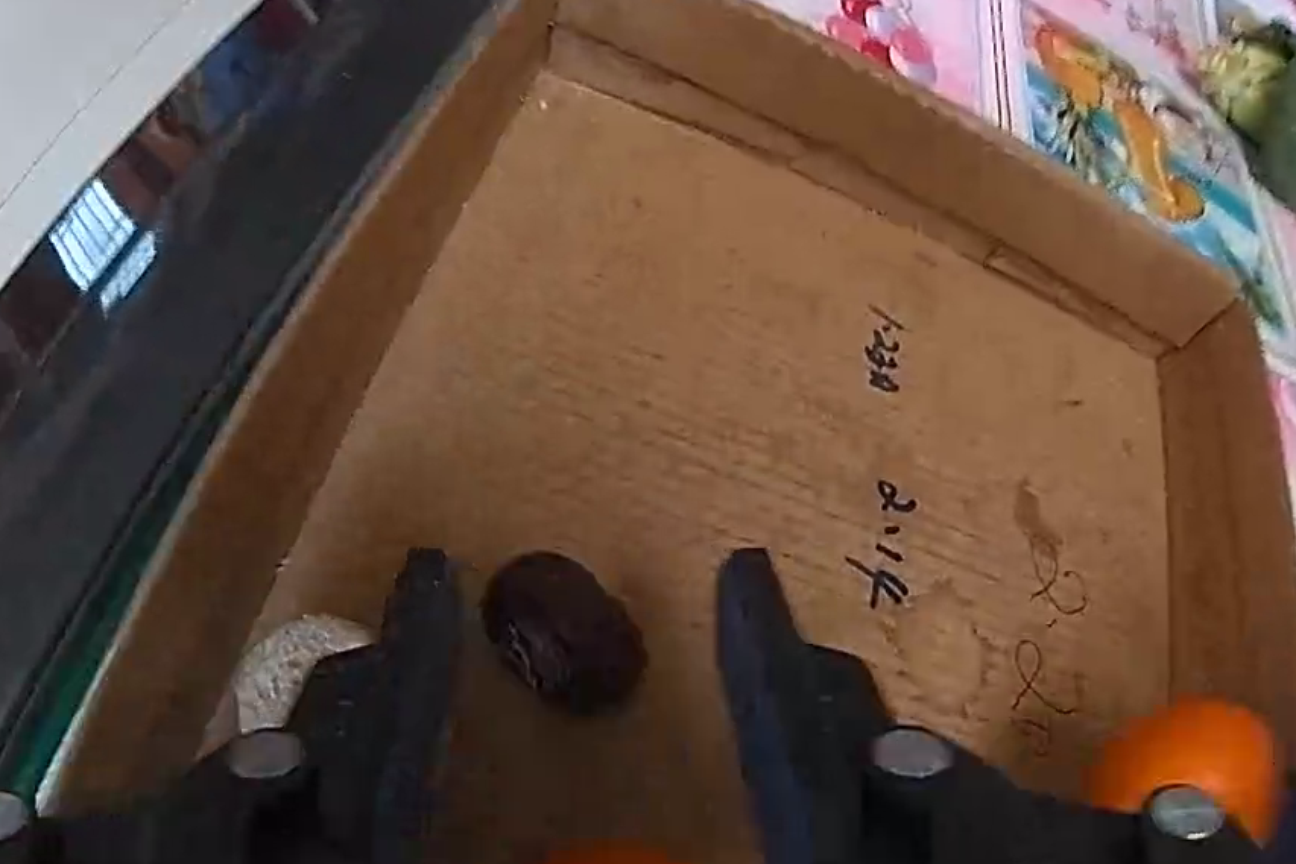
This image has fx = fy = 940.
The estimate for the length of the dark wrinkled date at (556, 626) is 1.1in.
Of the dark wrinkled date at (556, 626) and the shallow cardboard box, the camera is closer to the dark wrinkled date.
